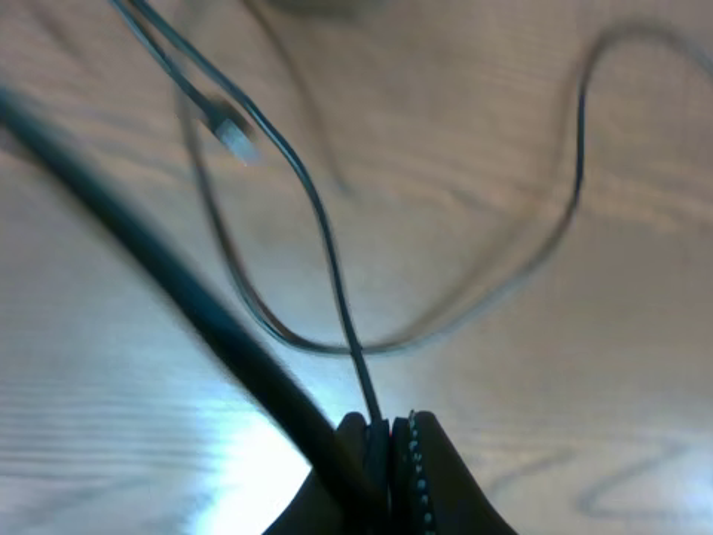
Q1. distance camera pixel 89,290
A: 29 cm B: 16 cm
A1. A

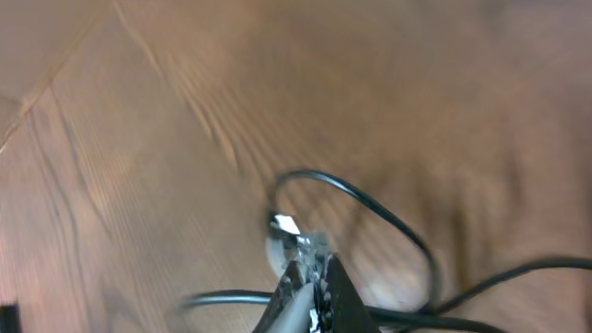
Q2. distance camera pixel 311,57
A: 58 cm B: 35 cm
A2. B

